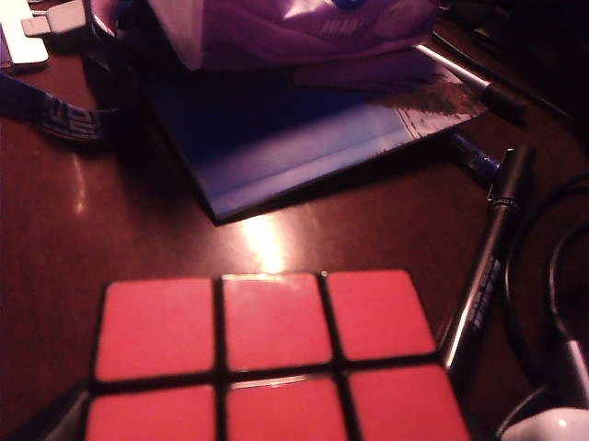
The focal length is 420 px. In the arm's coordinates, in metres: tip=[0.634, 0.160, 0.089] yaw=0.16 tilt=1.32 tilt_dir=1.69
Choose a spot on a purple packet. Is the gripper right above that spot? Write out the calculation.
Purple packet: pixel (304, 31)
Spot straight below the gripper: (260, 381)
Offset right in the image ~ 0.004 m
Offset up in the image ~ 0.146 m
Image right, in the arm's axes = (cos(yaw), sin(yaw)) = (cos(0.16), sin(0.16)) = (0.987, 0.159)
Image up, in the arm's axes = (-sin(yaw), cos(yaw)) = (-0.159, 0.987)
Move = offset right * image right + offset up * image up = 0.004 * (0.987, 0.159) + 0.146 * (-0.159, 0.987) = (-0.019, 0.145) m
New position = tip + move = (0.634, 0.160) + (-0.019, 0.145) = (0.615, 0.305) m
Distance to move = sqrt((-0.019)**2 + 0.145**2) = 0.146 m
Lined up (within 0.02 m)? 0.146 >= 0.02, so no
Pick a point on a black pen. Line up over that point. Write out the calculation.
Black pen: pixel (488, 266)
Spot straight below the gripper: (260, 381)
Offset right in the image ~ 0.085 m
Offset up in the image ~ 0.061 m
Image right, in the arm's axes = (cos(yaw), sin(yaw)) = (cos(0.16), sin(0.16)) = (0.987, 0.159)
Image up, in the arm's axes = (-sin(yaw), cos(yaw)) = (-0.159, 0.987)
Move = offset right * image right + offset up * image up = 0.085 * (0.987, 0.159) + 0.061 * (-0.159, 0.987) = (0.074, 0.074) m
New position = tip + move = (0.634, 0.160) + (0.074, 0.074) = (0.708, 0.234) m
Distance to move = sqrt(0.074**2 + 0.074**2) = 0.105 m
Lined up to begin with (within 0.02 m)? 0.105 >= 0.02, so no
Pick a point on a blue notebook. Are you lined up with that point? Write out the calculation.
Blue notebook: pixel (294, 138)
Spot straight below the gripper: (260, 381)
Offset right in the image ~ 0.007 m
Offset up in the image ~ 0.116 m
Image right, in the arm's axes = (cos(yaw), sin(yaw)) = (cos(0.16), sin(0.16)) = (0.987, 0.159)
Image up, in the arm's axes = (-sin(yaw), cos(yaw)) = (-0.159, 0.987)
Move = offset right * image right + offset up * image up = 0.007 * (0.987, 0.159) + 0.116 * (-0.159, 0.987) = (-0.012, 0.116) m
New position = tip + move = (0.634, 0.160) + (-0.012, 0.116) = (0.622, 0.276) m
Distance to move = sqrt((-0.012)**2 + 0.116**2) = 0.117 m
Lined up (within 0.02 m)? 0.117 >= 0.02, so no
